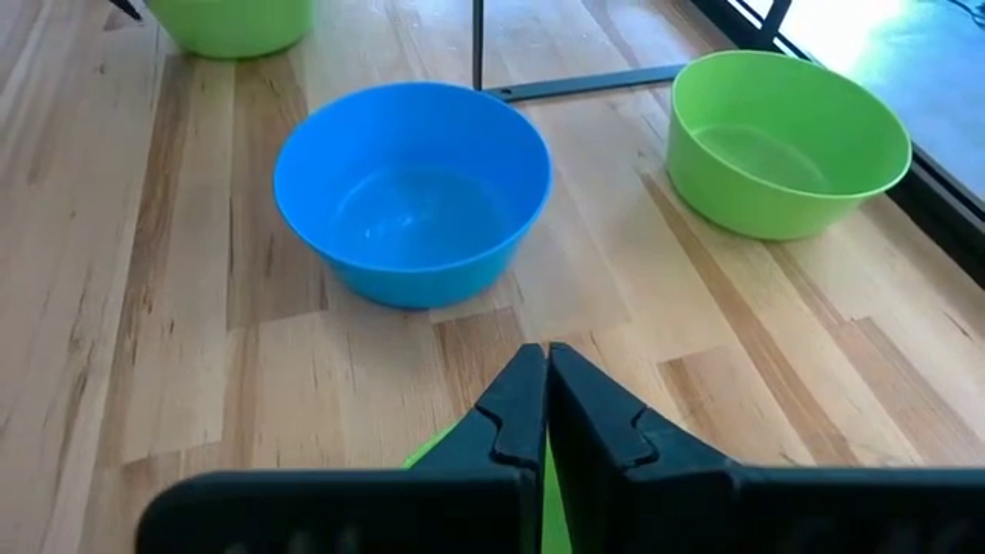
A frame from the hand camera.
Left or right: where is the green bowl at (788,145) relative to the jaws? Right.
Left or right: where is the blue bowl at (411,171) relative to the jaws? Left.
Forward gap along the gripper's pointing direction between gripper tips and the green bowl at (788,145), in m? About 0.221 meters.
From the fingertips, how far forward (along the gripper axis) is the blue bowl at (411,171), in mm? About 182 millimeters.
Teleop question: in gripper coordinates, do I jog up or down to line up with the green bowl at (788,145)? Up.
